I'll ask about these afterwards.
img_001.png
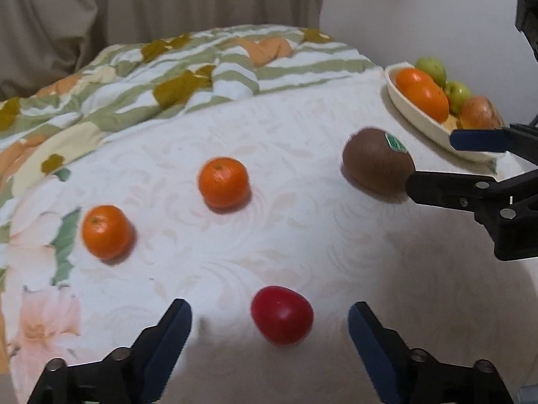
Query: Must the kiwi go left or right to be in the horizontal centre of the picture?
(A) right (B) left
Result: B
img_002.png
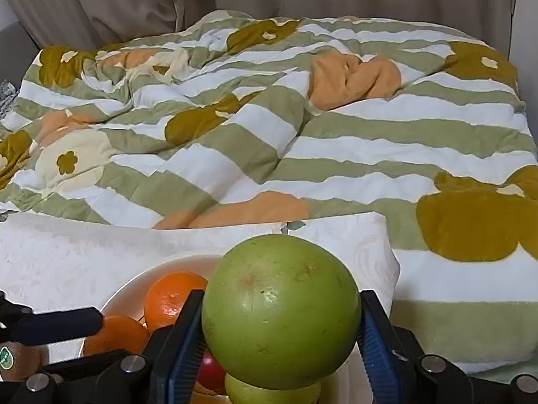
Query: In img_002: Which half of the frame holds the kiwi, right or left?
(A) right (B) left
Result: B
